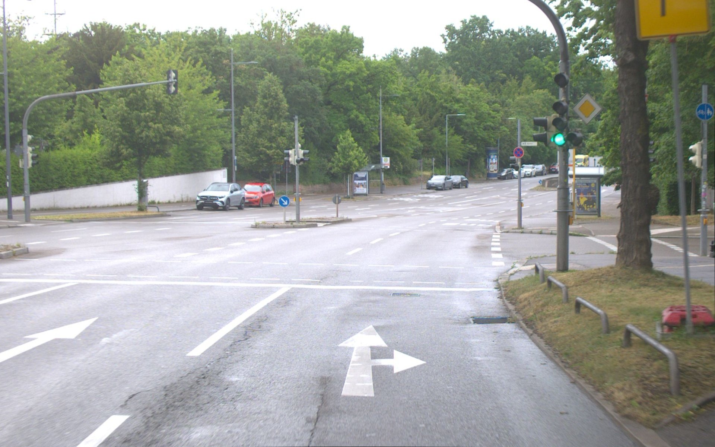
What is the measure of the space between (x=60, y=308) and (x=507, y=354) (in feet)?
20.1

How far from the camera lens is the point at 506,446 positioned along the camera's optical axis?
25.9 ft

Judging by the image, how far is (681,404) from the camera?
29.0ft

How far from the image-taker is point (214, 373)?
10802mm

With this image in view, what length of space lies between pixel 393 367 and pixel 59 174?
5880 cm

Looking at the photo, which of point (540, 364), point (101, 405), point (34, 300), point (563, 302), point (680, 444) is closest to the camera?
point (680, 444)

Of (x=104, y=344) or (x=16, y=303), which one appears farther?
(x=16, y=303)

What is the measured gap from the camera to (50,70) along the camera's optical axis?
66.6m

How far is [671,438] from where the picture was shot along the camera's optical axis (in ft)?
26.3

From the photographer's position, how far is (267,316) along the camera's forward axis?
1543 centimetres

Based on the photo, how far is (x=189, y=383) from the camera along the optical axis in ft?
33.9

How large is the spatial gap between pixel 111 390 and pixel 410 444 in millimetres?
2808

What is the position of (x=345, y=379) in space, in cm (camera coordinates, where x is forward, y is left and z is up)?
(1060, 8, -133)

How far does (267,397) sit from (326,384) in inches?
25.2

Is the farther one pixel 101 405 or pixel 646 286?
pixel 646 286

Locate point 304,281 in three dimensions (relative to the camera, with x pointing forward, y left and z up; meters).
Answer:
(21.28, 0.85, -1.04)

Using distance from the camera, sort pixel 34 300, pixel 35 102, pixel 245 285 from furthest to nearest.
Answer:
pixel 35 102 > pixel 245 285 > pixel 34 300

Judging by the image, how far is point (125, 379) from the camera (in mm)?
10373

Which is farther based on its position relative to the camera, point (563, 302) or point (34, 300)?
point (34, 300)

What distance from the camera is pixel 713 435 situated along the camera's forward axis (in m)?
8.03

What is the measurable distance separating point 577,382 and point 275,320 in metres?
5.33

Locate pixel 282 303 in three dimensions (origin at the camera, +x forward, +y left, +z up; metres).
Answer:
(17.35, 0.99, -1.15)

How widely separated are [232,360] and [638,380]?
3784 mm
